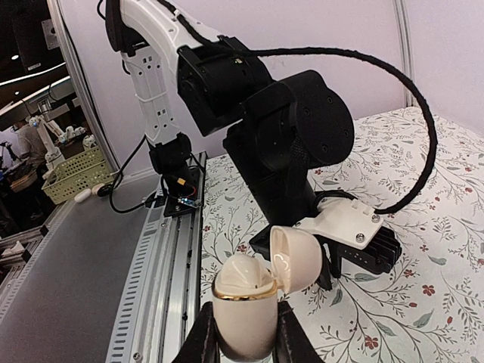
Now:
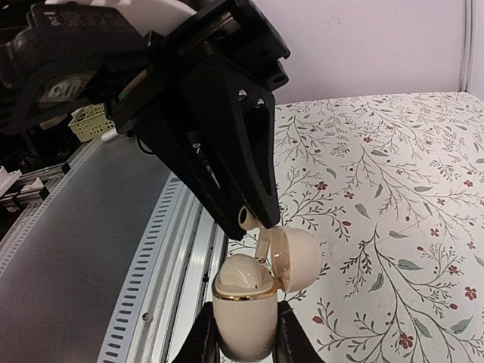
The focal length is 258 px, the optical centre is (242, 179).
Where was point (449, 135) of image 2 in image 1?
[396, 152]
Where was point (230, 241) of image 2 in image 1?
[202, 281]
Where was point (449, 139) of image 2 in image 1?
[396, 155]
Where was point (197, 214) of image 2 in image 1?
[170, 262]
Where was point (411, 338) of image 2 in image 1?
[376, 339]
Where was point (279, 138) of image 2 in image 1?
[238, 184]
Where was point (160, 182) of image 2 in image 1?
[134, 237]
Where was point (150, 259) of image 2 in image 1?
[133, 307]
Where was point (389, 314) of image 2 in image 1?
[351, 322]
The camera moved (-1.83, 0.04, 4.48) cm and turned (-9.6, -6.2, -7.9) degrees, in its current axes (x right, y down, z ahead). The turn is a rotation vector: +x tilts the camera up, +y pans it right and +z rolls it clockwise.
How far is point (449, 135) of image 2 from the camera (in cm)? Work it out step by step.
In image 1: (396, 152)
Lens distortion: too large to triangulate
Depth ≈ 40.4 cm
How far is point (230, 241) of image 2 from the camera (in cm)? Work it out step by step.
In image 1: (202, 281)
Lens distortion: too large to triangulate
Depth ≈ 32.4 cm
